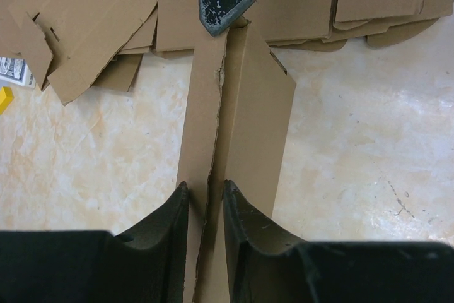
From the camera's view, relative to the cardboard at (399, 33), the plain brown corrugated paper box at (253, 99) is on the left.
Along the image's vertical axis, the plain brown corrugated paper box at (253, 99) is displaced from the cardboard at (399, 33) in this direction: down.
